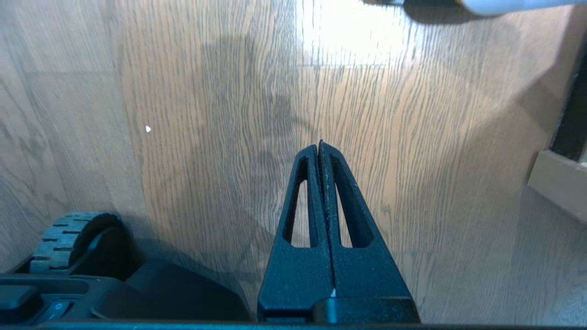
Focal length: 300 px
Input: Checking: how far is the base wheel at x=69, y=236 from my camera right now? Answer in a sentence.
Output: The base wheel at x=69, y=236 sits about 39.6 centimeters away.
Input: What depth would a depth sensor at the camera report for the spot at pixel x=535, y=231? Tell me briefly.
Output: Close to 48.4 centimeters.
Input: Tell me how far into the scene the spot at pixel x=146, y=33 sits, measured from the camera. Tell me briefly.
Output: Maybe 39.1 centimeters.
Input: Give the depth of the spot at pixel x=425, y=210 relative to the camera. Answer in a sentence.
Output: That's 46.9 centimeters.
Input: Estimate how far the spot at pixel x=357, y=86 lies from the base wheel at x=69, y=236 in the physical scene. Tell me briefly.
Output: About 44.7 centimeters, straight-line.
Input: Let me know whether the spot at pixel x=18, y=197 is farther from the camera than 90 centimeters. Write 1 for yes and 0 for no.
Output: 0
